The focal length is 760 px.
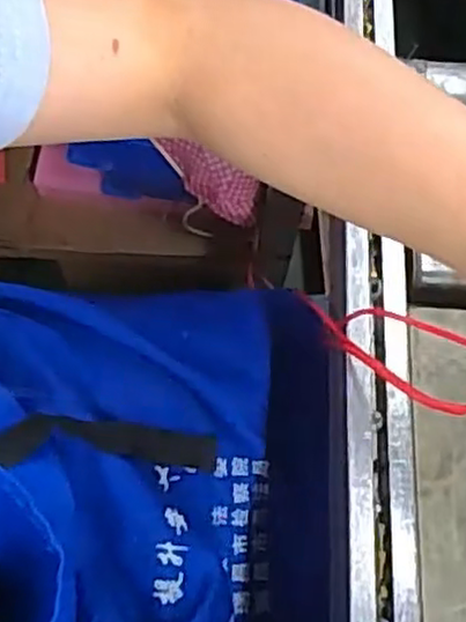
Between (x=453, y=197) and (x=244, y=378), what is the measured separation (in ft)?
1.27

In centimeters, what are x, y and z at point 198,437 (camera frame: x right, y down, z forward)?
(-2.5, 9.0, 60.2)

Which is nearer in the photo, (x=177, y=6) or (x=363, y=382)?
(x=177, y=6)

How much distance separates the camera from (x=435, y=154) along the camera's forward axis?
26.6 cm

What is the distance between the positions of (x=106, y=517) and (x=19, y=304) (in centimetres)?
16.4

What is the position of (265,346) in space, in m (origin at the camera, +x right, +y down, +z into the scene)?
(0.028, 0.026, 0.665)

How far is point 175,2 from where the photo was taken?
0.28m

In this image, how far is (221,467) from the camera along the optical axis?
618mm

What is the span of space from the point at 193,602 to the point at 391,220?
36.8 centimetres

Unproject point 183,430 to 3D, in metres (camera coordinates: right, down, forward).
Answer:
(-0.037, 0.085, 0.606)

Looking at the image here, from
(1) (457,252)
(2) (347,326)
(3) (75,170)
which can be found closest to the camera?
(1) (457,252)

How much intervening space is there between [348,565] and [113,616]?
173mm

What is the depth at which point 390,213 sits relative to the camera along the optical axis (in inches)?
11.10

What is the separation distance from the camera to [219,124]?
0.29 metres

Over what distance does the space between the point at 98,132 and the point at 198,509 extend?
384 millimetres

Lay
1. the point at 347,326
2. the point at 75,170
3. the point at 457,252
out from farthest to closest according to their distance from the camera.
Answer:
1. the point at 75,170
2. the point at 347,326
3. the point at 457,252

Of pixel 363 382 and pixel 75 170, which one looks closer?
pixel 363 382

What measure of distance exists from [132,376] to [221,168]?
0.642ft

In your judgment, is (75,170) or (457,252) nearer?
(457,252)

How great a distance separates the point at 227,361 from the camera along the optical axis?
2.070 ft

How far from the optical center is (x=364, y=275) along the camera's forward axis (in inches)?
20.14

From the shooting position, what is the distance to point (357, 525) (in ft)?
1.56

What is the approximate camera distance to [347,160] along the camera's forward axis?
279mm
